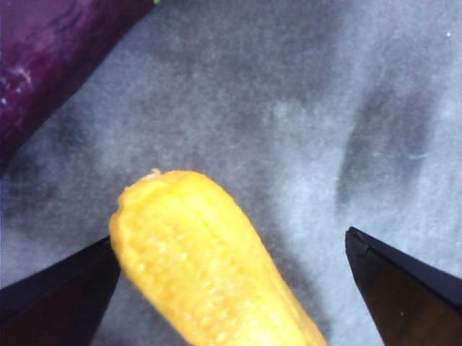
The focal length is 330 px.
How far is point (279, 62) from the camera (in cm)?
13.8
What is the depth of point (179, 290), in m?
0.11
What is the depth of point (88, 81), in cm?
12.6
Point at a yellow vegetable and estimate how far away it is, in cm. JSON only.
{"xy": [210, 274], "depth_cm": 10.7}
